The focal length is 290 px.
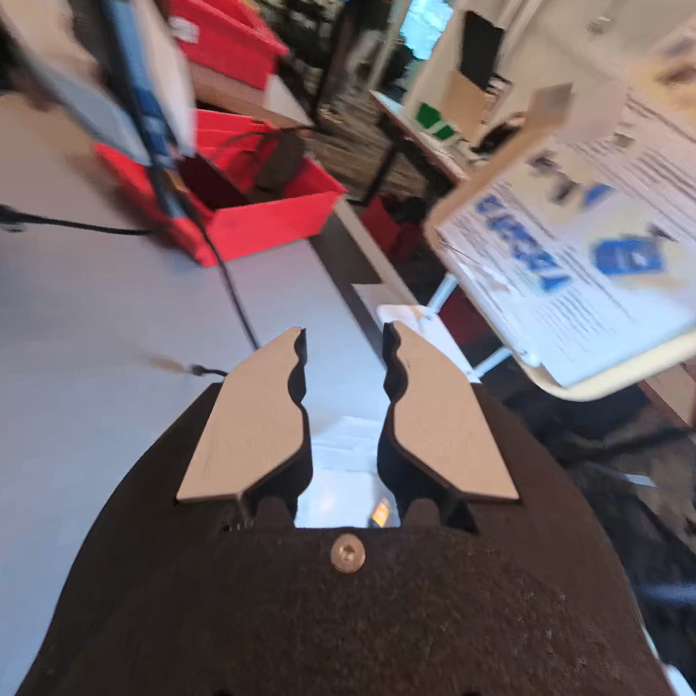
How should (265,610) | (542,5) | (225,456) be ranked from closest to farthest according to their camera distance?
(265,610), (225,456), (542,5)

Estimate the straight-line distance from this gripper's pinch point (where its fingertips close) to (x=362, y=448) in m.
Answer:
0.19

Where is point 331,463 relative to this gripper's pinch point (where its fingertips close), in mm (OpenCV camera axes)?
(-17, 134, 174)

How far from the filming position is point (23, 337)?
266 millimetres

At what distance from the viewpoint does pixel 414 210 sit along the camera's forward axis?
6.988 feet

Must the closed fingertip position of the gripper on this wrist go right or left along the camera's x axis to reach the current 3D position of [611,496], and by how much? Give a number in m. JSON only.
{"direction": "right", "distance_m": 1.646}

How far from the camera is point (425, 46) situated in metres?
4.32

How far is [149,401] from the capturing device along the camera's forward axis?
0.28 metres

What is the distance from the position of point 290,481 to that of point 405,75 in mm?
6545

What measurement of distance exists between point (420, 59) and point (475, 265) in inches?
235.25

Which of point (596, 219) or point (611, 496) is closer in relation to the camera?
point (596, 219)

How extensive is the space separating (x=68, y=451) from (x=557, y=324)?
517mm

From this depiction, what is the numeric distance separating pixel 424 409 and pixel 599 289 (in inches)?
15.43

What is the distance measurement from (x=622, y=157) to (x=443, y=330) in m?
0.35

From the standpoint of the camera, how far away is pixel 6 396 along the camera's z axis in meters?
0.24

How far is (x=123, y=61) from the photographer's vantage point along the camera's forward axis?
0.13 meters

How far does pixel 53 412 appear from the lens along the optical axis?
0.806ft

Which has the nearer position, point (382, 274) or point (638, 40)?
point (382, 274)

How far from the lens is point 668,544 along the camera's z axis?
165.0 cm

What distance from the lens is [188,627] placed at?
0.136 ft

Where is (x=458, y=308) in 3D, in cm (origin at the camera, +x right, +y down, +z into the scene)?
(68.8, -24.4, 181.5)

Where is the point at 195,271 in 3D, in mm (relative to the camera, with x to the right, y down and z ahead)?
(-209, -105, 401)

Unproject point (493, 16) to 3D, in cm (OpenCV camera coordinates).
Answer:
(188.9, -430.8, 379.0)

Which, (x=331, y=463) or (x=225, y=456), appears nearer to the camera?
(x=225, y=456)

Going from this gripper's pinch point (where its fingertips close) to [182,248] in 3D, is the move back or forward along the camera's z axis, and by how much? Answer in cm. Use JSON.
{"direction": "forward", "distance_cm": 26.8}

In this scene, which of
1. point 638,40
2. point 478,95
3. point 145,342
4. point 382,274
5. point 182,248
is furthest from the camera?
point 638,40

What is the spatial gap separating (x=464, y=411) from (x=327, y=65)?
386.0cm
